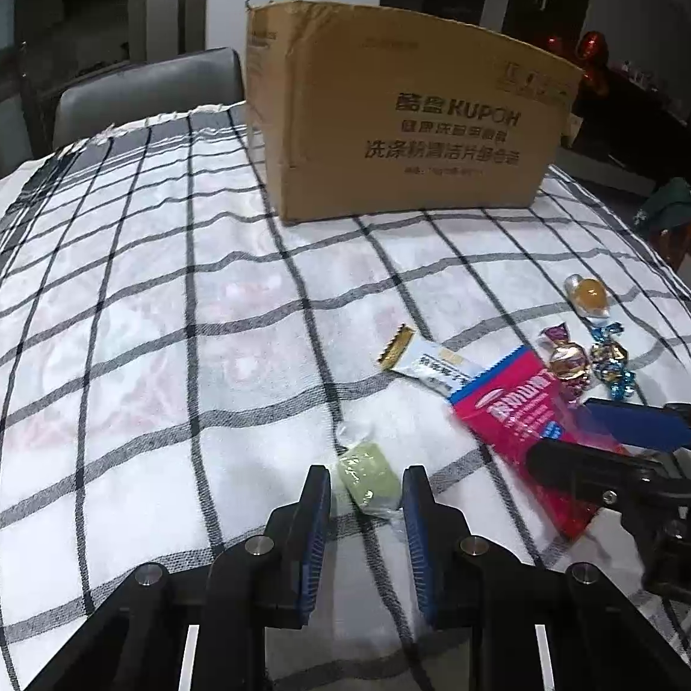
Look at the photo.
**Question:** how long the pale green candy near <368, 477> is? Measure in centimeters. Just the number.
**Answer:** 2.7

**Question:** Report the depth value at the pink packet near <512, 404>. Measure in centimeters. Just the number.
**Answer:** 14.6

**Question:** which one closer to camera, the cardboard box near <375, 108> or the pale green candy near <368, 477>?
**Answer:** pale green candy

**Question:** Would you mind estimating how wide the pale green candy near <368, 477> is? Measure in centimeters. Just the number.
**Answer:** 1.7

